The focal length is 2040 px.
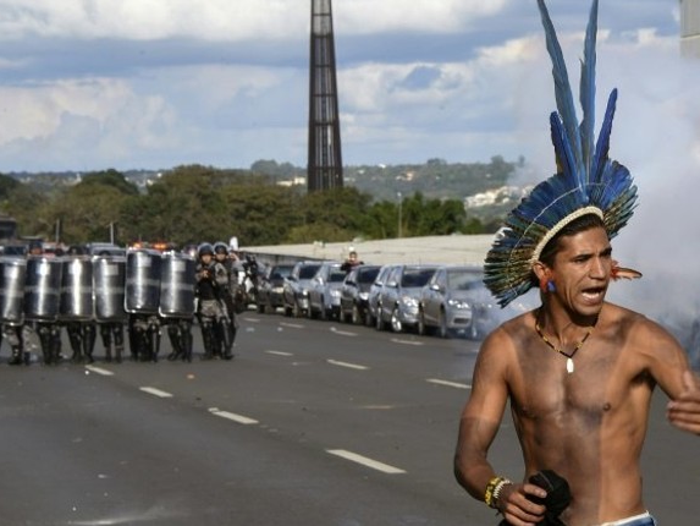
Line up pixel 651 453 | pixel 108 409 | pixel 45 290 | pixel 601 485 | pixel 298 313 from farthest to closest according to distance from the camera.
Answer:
pixel 298 313 → pixel 45 290 → pixel 108 409 → pixel 651 453 → pixel 601 485

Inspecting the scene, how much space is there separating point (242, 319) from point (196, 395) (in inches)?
1188

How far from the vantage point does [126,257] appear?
3025cm

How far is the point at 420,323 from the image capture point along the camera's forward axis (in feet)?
143

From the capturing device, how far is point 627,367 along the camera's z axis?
5.98 metres

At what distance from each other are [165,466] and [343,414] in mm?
4946

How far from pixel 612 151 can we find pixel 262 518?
2291cm

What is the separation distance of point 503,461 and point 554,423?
9.96m

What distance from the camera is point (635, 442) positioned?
601cm

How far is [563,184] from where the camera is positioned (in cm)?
609

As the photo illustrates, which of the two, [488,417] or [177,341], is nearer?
[488,417]

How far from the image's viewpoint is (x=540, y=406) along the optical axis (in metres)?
6.00

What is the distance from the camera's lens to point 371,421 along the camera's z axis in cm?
1969

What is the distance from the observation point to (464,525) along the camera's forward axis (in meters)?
12.3

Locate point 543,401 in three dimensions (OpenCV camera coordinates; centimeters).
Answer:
(57, 41, 599)

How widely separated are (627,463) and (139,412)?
50.6 feet

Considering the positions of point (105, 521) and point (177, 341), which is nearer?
point (105, 521)

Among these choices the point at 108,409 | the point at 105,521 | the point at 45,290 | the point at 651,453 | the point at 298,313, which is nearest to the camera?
the point at 105,521

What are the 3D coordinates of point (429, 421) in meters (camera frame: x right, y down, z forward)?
(0.76, 1.52, 19.57)

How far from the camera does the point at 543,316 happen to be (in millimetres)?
6141

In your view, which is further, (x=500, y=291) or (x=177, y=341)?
(x=177, y=341)

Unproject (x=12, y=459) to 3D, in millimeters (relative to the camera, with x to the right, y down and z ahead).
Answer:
(-2730, 1588, 16500)

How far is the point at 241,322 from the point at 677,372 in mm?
45616
